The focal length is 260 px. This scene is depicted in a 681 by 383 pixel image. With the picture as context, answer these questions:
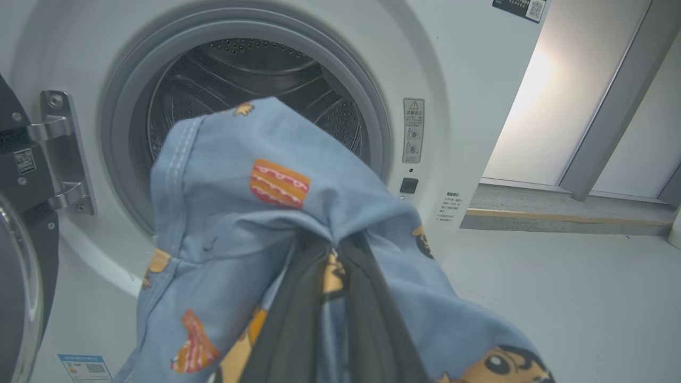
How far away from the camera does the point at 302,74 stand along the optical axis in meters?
0.542

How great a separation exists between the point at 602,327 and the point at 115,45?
1284 millimetres

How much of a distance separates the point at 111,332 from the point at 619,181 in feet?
7.281

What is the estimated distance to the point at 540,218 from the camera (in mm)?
1203

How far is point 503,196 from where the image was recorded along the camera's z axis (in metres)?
1.309

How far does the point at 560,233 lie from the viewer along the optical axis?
125.9 cm

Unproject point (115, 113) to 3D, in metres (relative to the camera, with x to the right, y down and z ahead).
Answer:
(-0.212, -0.069, 0.241)

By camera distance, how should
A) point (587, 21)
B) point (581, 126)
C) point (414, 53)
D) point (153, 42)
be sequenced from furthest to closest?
1. point (581, 126)
2. point (587, 21)
3. point (414, 53)
4. point (153, 42)

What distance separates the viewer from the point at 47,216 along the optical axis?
0.235m

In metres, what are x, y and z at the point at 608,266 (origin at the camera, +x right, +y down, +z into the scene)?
(1.173, 0.353, 1.063)

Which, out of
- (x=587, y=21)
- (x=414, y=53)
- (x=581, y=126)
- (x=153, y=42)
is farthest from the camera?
(x=581, y=126)

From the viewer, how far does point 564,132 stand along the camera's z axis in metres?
1.346

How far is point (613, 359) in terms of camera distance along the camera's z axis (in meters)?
0.654

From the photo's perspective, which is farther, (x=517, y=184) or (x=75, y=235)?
(x=517, y=184)

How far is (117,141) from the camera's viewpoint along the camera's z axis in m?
0.253

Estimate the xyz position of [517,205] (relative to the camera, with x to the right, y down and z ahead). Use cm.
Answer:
(87.7, 9.9, 124.7)

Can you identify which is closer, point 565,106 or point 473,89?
point 473,89

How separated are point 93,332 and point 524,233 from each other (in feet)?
4.923

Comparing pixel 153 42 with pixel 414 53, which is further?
pixel 414 53

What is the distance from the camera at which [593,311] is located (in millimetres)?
811

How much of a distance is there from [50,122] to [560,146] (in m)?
1.888

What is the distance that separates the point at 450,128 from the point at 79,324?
54.2 cm

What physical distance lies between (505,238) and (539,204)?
1.109ft
